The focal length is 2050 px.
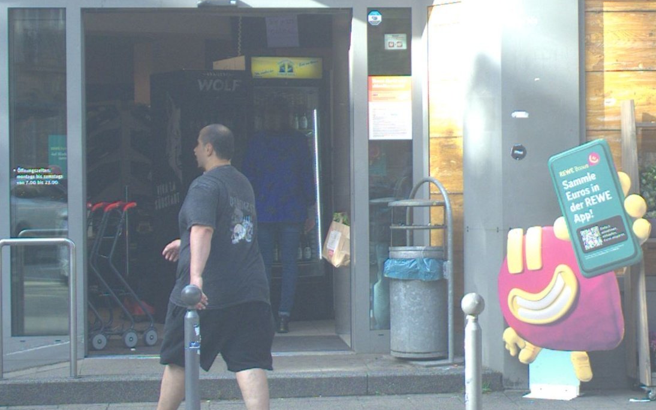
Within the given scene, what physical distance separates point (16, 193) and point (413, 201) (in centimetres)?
264

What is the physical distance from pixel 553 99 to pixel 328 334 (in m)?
3.52

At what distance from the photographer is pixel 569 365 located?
40.9 feet

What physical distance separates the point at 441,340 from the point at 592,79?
1.91 metres

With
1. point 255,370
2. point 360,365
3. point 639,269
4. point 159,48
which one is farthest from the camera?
point 159,48

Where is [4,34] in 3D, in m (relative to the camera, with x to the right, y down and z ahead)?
(-2.12, -1.11, 13.49)

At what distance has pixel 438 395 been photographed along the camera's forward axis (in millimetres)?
12616

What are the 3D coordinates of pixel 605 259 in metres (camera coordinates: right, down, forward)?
(1.66, 0.33, 12.28)

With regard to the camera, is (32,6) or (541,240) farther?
(32,6)

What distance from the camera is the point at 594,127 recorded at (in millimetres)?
12660

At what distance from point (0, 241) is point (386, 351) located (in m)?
2.65

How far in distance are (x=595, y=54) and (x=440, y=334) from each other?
2040 mm

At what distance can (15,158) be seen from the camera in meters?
13.5

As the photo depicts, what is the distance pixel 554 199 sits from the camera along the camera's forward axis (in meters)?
12.6

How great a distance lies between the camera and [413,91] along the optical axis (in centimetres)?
1375

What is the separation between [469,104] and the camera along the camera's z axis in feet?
44.1

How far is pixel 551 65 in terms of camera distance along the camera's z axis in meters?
12.6

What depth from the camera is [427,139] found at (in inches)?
541

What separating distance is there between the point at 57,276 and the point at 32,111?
1102 mm

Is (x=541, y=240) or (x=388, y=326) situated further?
(x=388, y=326)

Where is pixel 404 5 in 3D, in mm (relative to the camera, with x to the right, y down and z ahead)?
(510, -1326, 13680)

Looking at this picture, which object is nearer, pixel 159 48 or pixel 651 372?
pixel 651 372

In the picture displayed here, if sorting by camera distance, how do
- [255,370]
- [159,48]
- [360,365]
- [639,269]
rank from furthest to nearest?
[159,48], [360,365], [639,269], [255,370]
